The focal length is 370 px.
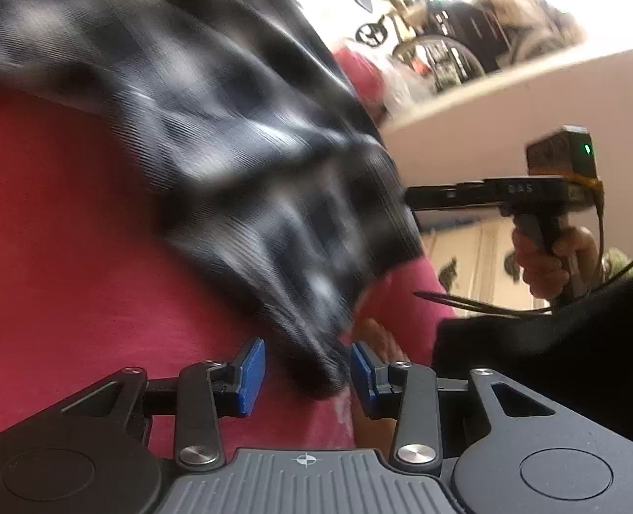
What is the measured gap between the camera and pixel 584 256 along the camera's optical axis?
28.5 cm

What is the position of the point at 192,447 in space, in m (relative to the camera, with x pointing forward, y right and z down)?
(0.063, -0.024, 0.037)

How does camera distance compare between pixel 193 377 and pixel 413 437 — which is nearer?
pixel 413 437

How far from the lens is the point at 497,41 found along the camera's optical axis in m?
1.333

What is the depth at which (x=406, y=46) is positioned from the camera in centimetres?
152.3

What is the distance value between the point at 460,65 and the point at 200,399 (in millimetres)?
1710

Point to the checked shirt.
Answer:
(218,155)

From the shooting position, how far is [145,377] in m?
0.090

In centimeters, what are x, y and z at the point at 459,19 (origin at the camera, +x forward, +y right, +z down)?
(139.3, 66.6, -110.3)

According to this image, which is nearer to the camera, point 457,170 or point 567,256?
point 567,256

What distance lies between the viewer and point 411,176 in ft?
4.364

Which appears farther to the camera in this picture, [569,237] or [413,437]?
[569,237]

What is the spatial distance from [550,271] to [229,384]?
0.312m

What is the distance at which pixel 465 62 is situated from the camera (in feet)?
4.525

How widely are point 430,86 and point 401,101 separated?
217 millimetres

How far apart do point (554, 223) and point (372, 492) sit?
12.45 inches

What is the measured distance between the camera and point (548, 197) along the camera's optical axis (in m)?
0.257

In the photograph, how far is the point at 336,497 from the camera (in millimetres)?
52
